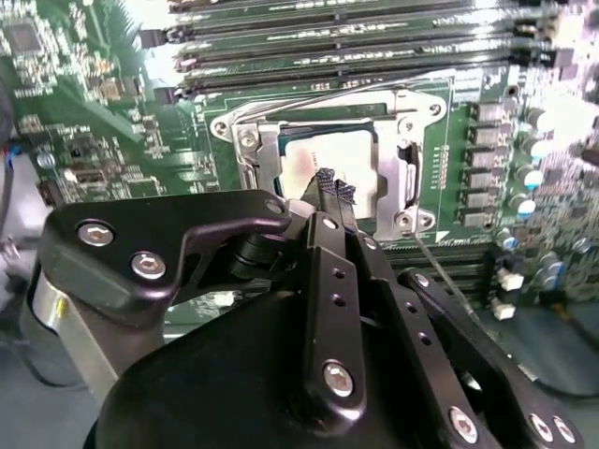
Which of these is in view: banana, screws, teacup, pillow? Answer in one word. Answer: Screws
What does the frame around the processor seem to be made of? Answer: Silvery metal
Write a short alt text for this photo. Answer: A black robotic gripper reaches toward the processor socket on a green circuit board.
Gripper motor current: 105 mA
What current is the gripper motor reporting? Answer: 105 mA
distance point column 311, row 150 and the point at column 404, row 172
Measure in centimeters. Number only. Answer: 4.1
